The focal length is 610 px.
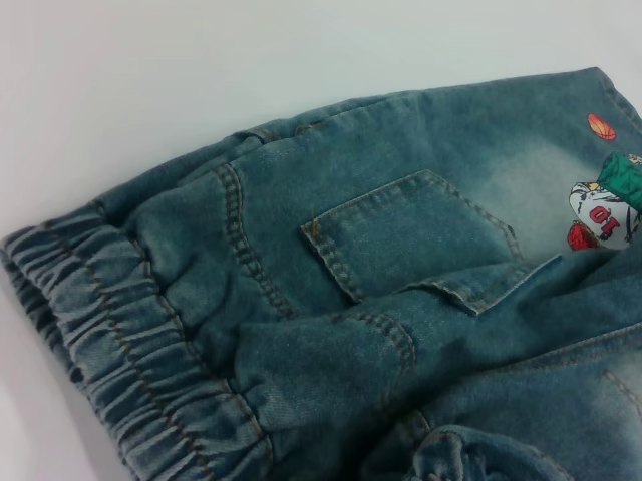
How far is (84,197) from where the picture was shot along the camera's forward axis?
0.262 m

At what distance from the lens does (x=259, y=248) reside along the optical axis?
27.7cm

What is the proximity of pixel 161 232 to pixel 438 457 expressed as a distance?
134mm

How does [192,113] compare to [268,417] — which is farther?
[192,113]

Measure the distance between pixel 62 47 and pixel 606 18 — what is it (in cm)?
54.0

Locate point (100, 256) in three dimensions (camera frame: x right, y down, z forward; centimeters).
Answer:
(-7.7, 0.5, 22.3)

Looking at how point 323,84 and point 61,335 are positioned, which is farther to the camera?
point 323,84

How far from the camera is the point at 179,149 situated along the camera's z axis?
11.68 inches

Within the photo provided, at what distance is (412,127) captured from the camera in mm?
368

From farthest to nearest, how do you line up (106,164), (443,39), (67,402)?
(443,39)
(106,164)
(67,402)

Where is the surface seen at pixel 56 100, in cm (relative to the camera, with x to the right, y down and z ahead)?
(-11.8, -6.6, 28.3)

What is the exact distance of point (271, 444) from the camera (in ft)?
0.734

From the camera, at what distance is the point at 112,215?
0.240m

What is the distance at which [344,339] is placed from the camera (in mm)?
247

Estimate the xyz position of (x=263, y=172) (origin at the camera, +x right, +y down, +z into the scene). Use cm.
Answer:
(-2.3, -3.3, 28.2)

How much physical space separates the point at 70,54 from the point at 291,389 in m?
0.198

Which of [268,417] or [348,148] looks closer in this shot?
[268,417]

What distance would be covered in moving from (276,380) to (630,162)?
1.200 feet

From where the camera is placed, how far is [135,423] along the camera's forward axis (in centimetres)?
21.1

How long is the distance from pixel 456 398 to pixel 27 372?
0.175m

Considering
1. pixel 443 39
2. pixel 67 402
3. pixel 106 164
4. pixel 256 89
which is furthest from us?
pixel 443 39

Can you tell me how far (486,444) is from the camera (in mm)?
222

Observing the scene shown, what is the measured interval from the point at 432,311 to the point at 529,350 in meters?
0.059
